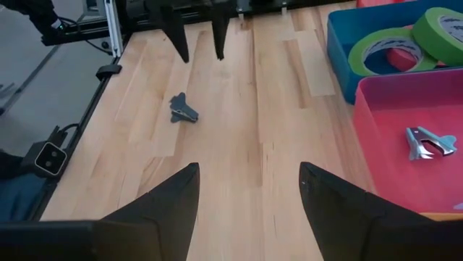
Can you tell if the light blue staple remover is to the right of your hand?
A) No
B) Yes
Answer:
B) Yes
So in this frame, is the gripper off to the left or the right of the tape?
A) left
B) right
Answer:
A) left
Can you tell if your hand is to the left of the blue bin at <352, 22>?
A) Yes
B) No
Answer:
A) Yes
